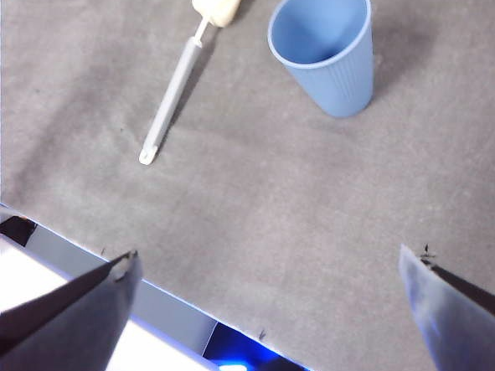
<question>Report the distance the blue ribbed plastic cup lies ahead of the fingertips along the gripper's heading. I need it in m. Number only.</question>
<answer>0.261</answer>
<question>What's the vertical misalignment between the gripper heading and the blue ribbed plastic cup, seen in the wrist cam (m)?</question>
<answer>up: 0.082</answer>
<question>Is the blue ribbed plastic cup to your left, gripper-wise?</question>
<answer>no</answer>
